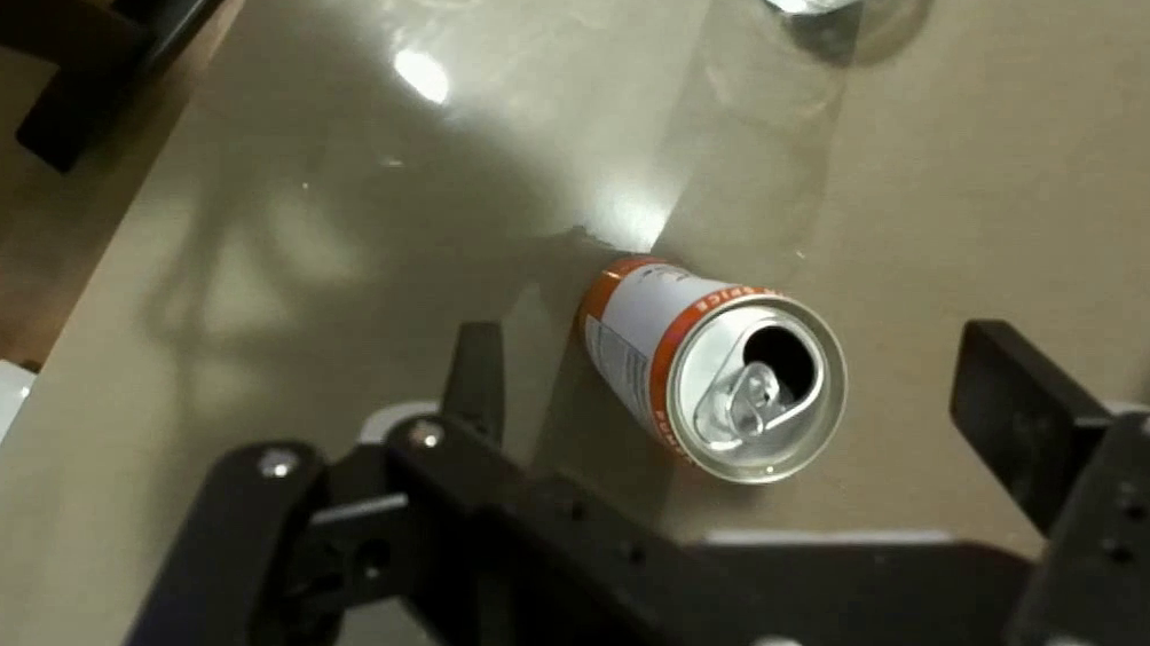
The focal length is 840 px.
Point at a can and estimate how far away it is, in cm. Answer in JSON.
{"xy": [714, 369], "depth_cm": 23.6}
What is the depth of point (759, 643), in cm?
7.1
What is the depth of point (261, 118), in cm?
32.9
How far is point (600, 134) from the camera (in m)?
0.35
